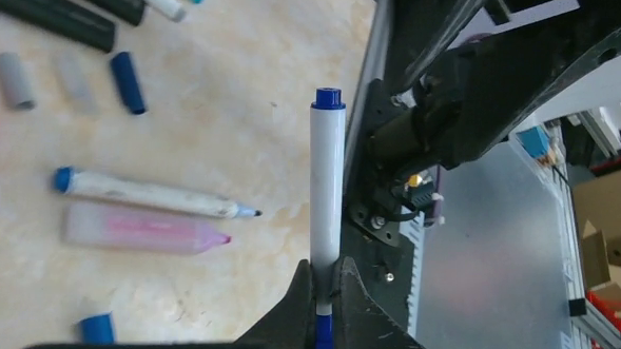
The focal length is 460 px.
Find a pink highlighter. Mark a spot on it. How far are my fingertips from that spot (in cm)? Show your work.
Where the fingertips would meet: pixel (329, 269), depth ≈ 14.9 cm
Pink highlighter: pixel (102, 225), depth ≈ 25.4 cm
Forward = object depth - fingertip depth = 25.4 - 14.9 = 10.5 cm
Right of the fingertips ≈ -12.7 cm
Down from the fingertips ≈ -1.1 cm
Straight-line distance = sqrt(forward^2 + right^2 + down^2) = sqrt(10.5^2 + (-12.7)^2 + (-1.1)^2) = 16.5 cm
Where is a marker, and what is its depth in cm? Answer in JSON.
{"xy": [86, 183], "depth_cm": 25.4}
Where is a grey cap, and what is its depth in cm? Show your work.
Pixel: (6, 62)
Edges: (4, 53), (23, 110)
Size in pixels = sqrt((23 - 4)^2 + (110 - 53)^2) = 60 px
True size ≈ 3.3 cm
Distance from the camera = focal length * true size / size in pixels = 460 * 3.3 / 60 = 25.3 cm
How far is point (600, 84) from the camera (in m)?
0.349
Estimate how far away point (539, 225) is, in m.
0.761
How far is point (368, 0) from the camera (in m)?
0.595
